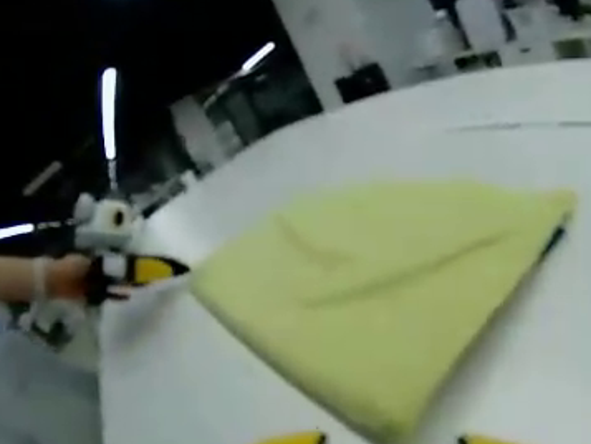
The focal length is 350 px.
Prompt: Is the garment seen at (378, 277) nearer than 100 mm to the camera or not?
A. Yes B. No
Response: B

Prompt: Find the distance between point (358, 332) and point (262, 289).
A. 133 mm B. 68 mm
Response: A

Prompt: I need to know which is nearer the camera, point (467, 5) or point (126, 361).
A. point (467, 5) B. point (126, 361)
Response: B

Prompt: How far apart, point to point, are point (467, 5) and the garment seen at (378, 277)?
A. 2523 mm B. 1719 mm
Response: A

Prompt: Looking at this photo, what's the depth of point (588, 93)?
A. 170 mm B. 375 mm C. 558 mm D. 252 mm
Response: B

